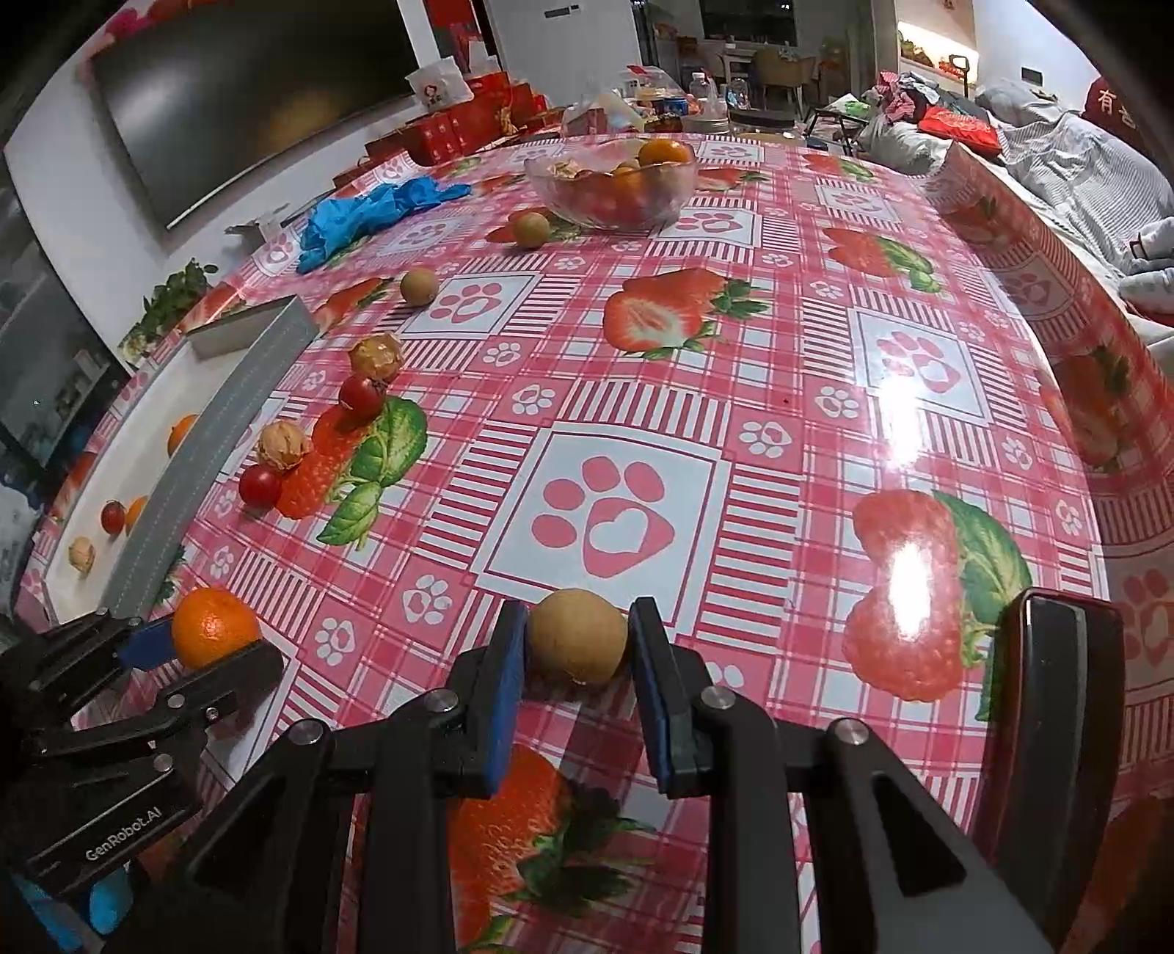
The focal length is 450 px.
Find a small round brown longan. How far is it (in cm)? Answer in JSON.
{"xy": [577, 630], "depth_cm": 10.6}
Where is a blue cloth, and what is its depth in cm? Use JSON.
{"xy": [336, 223], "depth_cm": 37.8}
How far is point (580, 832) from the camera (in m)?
0.10
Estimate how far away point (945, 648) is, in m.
0.10
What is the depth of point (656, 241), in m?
0.26
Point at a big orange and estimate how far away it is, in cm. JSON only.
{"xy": [213, 624], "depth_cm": 12.1}
